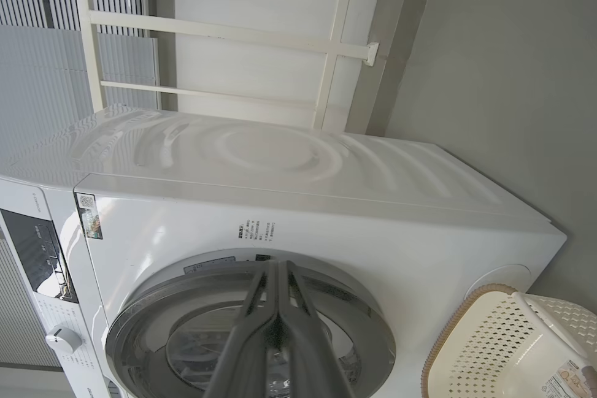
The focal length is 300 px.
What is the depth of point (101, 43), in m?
1.052
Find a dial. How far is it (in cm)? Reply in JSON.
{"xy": [62, 340], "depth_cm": 52.3}
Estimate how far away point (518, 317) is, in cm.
47.1
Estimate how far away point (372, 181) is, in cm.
50.5
